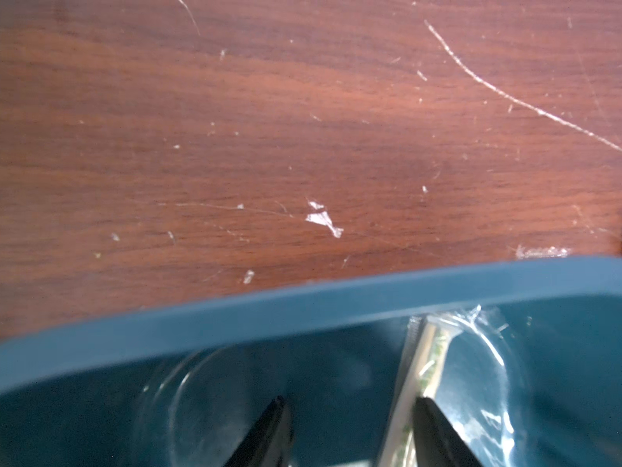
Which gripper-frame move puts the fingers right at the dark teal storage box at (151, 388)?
67 mm left, 10 mm up, 2 mm back
